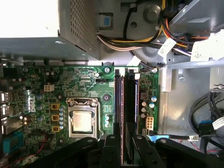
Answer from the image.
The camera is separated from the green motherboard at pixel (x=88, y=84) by 8.6 inches.
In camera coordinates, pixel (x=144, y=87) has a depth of 8.4 inches.
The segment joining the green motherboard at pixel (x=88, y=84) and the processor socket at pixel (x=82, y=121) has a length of 2.3 inches.
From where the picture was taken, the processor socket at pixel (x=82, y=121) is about 8.6 inches away.
